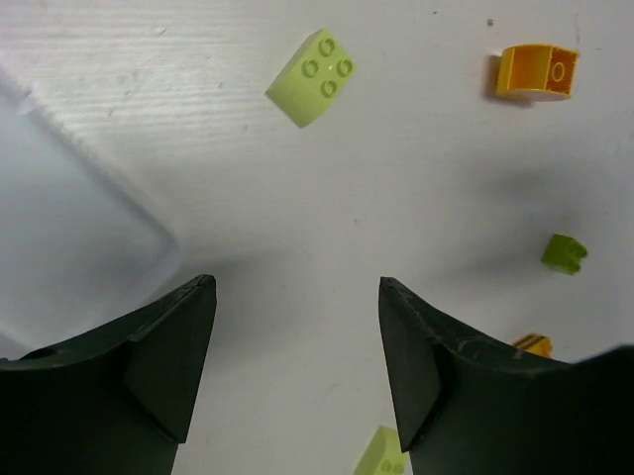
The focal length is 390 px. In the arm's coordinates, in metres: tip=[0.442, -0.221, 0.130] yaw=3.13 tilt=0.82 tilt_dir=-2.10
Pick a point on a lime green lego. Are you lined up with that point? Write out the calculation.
Lime green lego: pixel (320, 69)
Where the gripper would land if lowered straight down: (221, 237)
Error right in the picture: about 0.057 m
Error up in the picture: about 0.101 m
Picture right, in the arm's axes = (cos(yaw), sin(yaw)) = (cos(3.13), sin(3.13)) = (-1.000, 0.012)
Picture up, in the arm's axes = (-sin(yaw), cos(yaw)) = (-0.012, -1.000)
Move = error right * picture right + error up * picture up = 0.057 * (-1.000, 0.012) + 0.101 * (-0.012, -1.000) = (-0.058, -0.100) m
Goal = tip + move = (0.442, -0.221) + (-0.058, -0.100) = (0.384, -0.321) m
Length of the move = sqrt((-0.058)^2 + (-0.100)^2) = 0.116 m
Lined up (within 0.02 m)? 0.116 >= 0.02, so no
